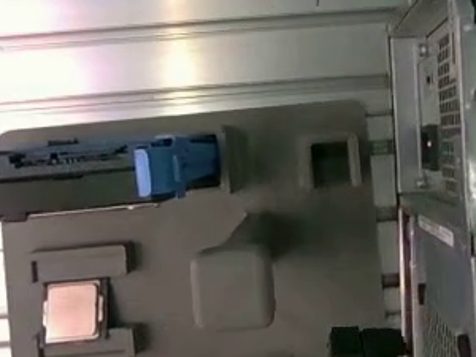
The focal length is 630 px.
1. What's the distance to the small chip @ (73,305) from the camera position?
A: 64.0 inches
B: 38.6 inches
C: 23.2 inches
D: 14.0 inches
D
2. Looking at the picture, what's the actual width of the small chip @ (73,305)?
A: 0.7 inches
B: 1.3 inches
B
